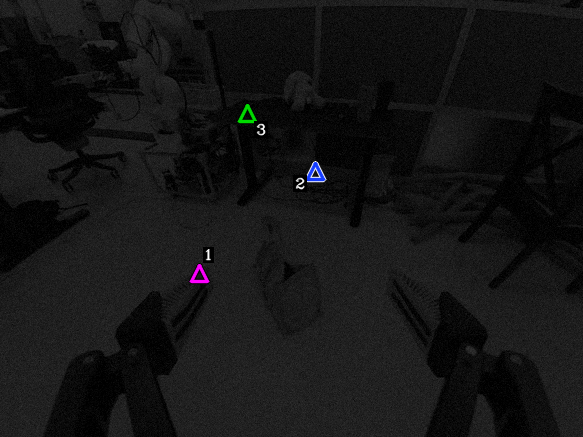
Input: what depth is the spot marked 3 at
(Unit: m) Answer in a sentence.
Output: From where the picture was taken, the spot marked 3 is about 1.39 meters away.
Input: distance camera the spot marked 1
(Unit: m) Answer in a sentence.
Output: Measured from the camera, the spot marked 1 is 0.16 meters away.
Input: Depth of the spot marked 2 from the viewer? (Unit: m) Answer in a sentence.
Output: The depth of the spot marked 2 is 2.02 meters.
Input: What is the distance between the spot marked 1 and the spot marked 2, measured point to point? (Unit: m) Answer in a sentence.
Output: The 3D distance between the spot marked 1 and the spot marked 2 comes to 1.95 meters.
